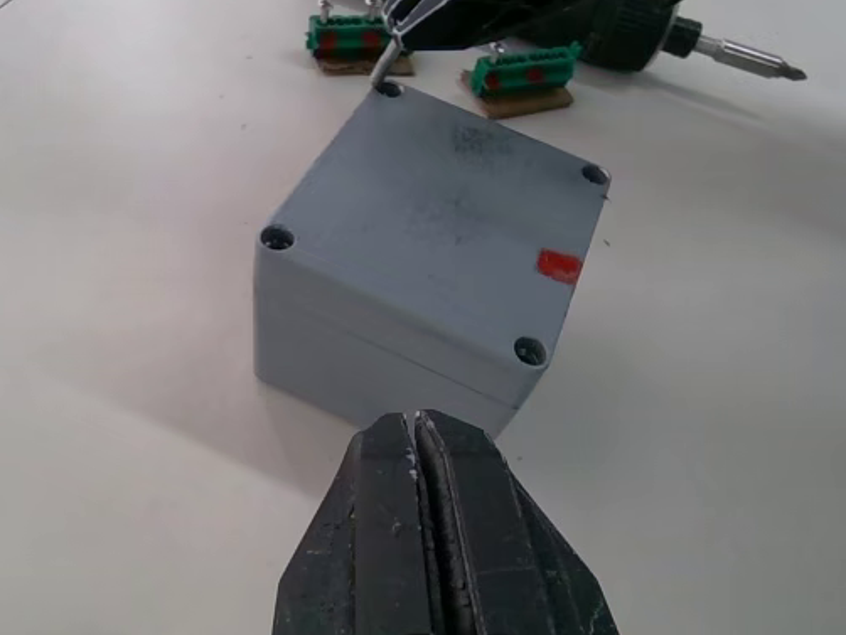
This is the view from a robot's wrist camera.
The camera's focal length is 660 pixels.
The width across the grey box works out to 2.5 inches.
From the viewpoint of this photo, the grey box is 5.6 inches away.
